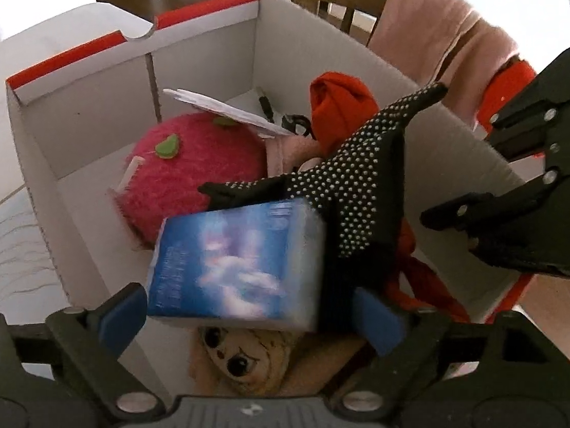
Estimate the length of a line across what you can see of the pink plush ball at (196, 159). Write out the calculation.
Actual size ≈ 9.0 cm
Endpoints: (116, 207), (248, 128)
Size in pixels = √((248 − 116)² + (207 − 128)²) = 154 px
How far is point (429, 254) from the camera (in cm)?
24.7
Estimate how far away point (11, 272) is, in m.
0.24
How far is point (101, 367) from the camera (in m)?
0.07
